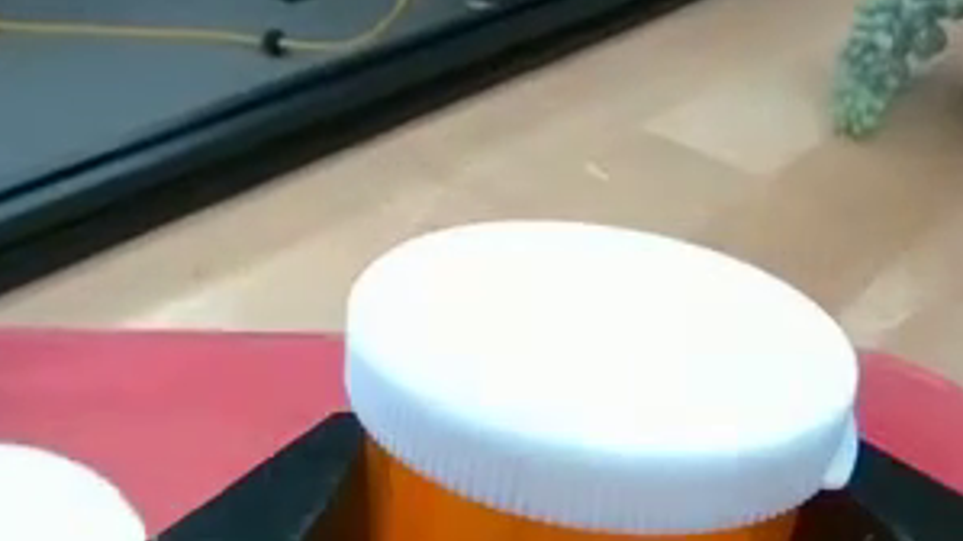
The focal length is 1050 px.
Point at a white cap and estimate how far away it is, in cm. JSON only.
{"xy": [597, 362], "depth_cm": 8.6}
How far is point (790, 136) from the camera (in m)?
0.340
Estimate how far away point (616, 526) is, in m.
0.079
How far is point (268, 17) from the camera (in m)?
2.534
